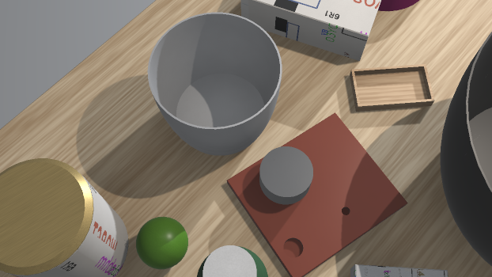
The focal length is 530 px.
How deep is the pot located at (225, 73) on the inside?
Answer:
77 mm
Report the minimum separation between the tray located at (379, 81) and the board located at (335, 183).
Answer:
19 mm
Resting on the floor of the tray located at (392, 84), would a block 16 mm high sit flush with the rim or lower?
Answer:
no
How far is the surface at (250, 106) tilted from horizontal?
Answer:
0°
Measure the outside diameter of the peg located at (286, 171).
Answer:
43 mm
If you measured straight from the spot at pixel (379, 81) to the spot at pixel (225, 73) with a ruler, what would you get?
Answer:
140 mm
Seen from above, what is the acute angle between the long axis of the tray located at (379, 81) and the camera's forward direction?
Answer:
87°
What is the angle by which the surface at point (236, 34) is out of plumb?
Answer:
4°
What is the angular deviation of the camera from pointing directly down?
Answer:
23°
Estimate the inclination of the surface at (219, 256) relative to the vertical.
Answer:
90°
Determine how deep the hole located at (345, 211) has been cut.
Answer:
5 mm
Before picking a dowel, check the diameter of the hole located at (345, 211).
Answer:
7 mm
